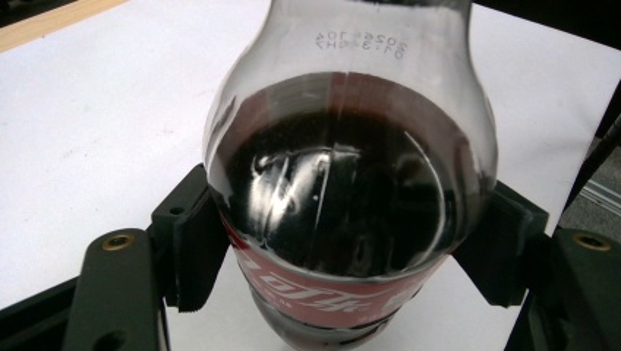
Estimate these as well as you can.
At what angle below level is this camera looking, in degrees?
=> roughly 55 degrees
